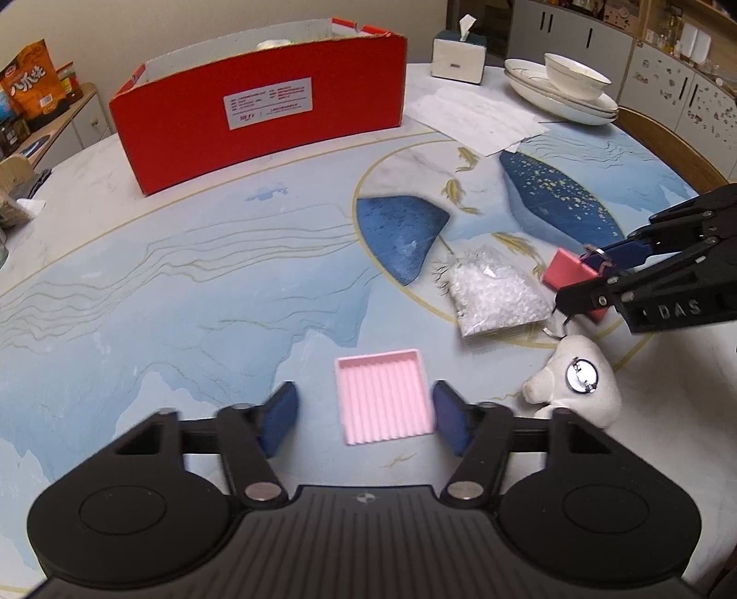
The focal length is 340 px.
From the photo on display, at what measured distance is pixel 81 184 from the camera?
0.316 metres

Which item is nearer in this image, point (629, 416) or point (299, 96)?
point (629, 416)

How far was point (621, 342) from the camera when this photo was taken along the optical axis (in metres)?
0.181

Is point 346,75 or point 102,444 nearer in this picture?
point 102,444

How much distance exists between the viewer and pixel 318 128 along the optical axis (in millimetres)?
307

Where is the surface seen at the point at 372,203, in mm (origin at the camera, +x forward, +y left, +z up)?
(257, -7, 80)

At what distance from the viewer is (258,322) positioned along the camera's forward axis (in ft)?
0.633

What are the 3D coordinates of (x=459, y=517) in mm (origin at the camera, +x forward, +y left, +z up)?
(51, -17, -37)

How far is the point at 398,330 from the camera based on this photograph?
0.190 m

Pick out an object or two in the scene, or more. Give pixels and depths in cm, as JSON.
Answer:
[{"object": "pink tray", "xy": [385, 399], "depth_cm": 16.5}, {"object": "counter", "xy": [184, 286], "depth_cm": 21.0}]

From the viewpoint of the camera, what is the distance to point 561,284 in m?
0.197

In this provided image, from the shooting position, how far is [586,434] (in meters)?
0.075

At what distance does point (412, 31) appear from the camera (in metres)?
0.991

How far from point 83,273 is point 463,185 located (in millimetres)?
338

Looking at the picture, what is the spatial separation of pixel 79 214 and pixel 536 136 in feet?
1.788

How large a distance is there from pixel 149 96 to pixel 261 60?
9.9cm

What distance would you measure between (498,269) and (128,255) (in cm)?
27.2
